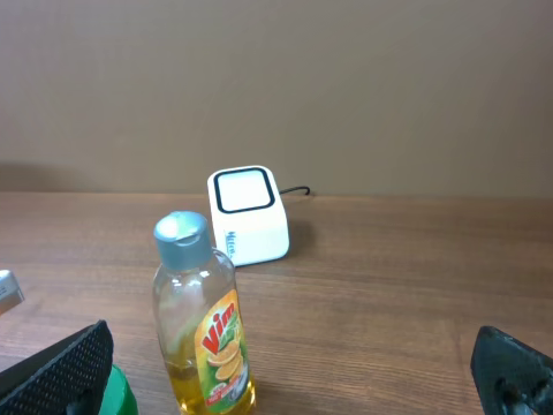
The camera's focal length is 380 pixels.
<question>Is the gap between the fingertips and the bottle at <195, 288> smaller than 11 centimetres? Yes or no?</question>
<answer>No.</answer>
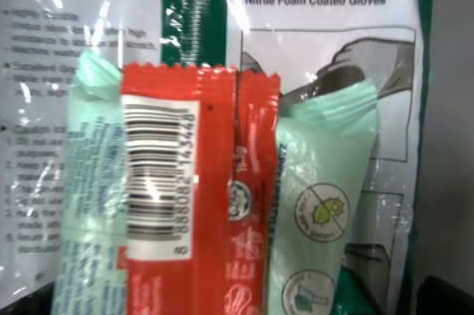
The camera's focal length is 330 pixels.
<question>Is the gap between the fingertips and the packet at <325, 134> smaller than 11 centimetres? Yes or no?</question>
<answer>Yes.</answer>
